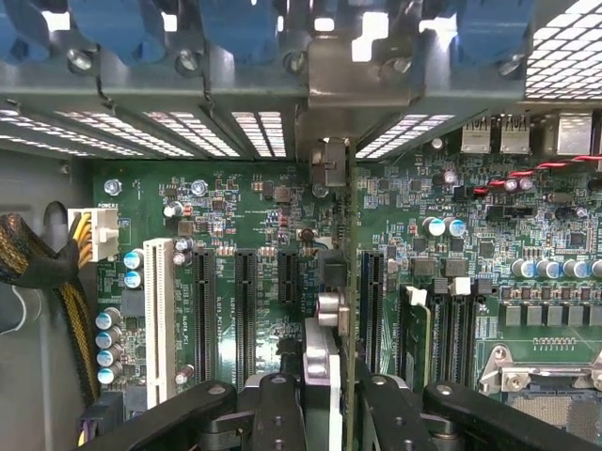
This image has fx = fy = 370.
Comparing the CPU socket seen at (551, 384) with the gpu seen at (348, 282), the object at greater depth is the CPU socket.
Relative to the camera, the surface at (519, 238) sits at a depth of 18cm.
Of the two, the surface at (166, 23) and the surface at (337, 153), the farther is the surface at (337, 153).
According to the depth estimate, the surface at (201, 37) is 7cm from the camera.
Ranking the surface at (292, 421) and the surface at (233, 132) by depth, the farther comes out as the surface at (233, 132).
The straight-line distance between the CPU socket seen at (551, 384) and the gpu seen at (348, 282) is 15cm.
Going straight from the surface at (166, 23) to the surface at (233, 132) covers 4cm.
